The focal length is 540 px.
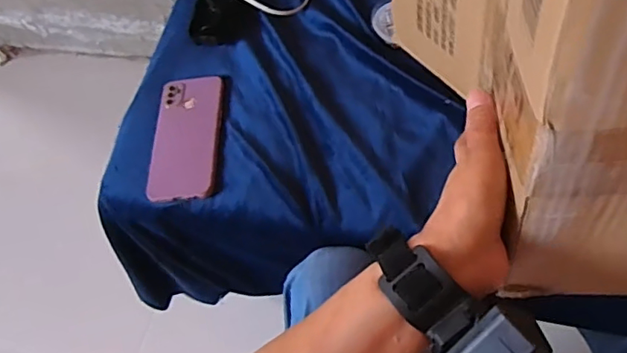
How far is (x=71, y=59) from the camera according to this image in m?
1.465

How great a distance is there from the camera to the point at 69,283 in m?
1.705

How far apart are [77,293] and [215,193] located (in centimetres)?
133.1

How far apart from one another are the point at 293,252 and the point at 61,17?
42.23 inches

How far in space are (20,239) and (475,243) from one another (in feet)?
5.352

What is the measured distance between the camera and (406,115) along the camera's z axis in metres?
0.594

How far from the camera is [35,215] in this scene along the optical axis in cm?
162.3

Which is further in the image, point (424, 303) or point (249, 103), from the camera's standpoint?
point (249, 103)

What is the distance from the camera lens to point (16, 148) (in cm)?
152.7

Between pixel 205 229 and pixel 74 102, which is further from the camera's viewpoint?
pixel 74 102

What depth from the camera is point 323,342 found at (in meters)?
0.321

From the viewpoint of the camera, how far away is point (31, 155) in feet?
5.020

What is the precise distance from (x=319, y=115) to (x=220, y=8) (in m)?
0.206

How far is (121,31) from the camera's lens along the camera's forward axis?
4.375 ft

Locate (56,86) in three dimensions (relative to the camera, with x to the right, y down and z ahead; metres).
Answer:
(-0.722, -0.253, 1.506)

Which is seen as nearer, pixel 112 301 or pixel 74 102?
pixel 74 102

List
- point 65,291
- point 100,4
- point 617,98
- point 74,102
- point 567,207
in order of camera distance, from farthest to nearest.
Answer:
1. point 65,291
2. point 74,102
3. point 100,4
4. point 567,207
5. point 617,98

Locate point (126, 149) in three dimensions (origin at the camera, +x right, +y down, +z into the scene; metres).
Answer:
(-0.226, -0.033, 0.648)

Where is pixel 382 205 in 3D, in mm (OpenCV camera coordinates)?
(69, 29, 550)

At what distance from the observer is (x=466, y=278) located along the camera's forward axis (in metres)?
0.316

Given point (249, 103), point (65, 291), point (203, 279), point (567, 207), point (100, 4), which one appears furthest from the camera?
point (65, 291)

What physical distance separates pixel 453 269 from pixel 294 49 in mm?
409

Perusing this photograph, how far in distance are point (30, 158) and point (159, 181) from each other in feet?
3.715
